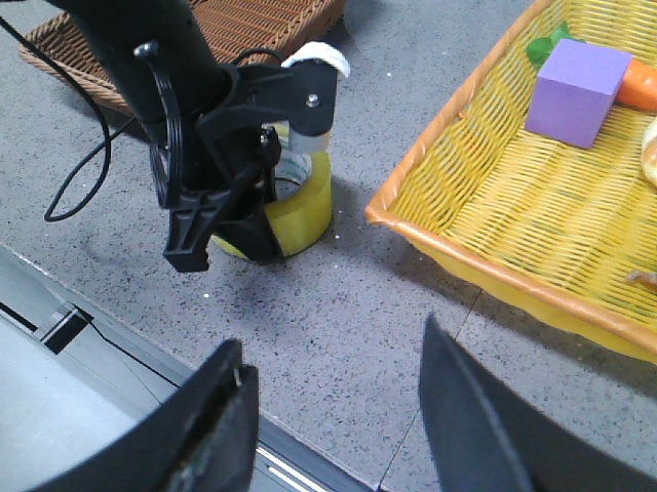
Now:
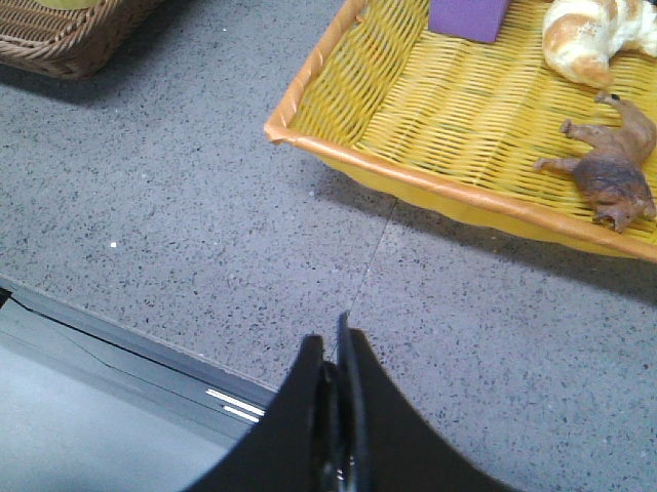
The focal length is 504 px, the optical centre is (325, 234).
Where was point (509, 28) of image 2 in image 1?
[607, 136]
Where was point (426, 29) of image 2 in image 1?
[522, 128]
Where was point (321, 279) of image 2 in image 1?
[399, 359]
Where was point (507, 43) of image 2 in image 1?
[603, 150]
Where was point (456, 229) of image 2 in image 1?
[540, 329]
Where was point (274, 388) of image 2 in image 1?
[342, 466]
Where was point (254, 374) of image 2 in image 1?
[323, 446]
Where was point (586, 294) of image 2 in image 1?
out of view
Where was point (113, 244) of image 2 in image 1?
[206, 295]
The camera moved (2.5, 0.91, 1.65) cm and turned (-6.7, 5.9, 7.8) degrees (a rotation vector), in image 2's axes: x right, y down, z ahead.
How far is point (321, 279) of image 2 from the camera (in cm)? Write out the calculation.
Same point in image 1: (399, 359)
Lens distortion: small
Corrected for the turn = (399, 359) rotated by (6.7, -5.9, -7.8) degrees = (357, 290)
Parallax in x = 357 - 321 = 36 px
Pixels from centre = 357 - 325 = 32 px
Depth = (focal length · move right - pixels from centre · move ahead) / parallax = (504 · 2.5 - 32 · 1.65) / 36 = (1260 - 52.8) / 36 = 1207.2 / 36 = 33.5 cm
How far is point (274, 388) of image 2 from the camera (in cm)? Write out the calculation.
Same point in image 1: (342, 466)
Lens distortion: small
Corrected for the turn = (342, 466) rotated by (6.7, -5.9, -7.8) degrees = (317, 397)
Parallax in x = 317 - 274 = 43 px
Pixels from centre = 317 - 325 = -8 px
Depth = (focal length · move right - pixels from centre · move ahead) / parallax = (504 · 2.5 - (-8) · 1.65) / 43 = (1260 - (-13.2)) / 43 = 1273.2 / 43 = 29.6 cm
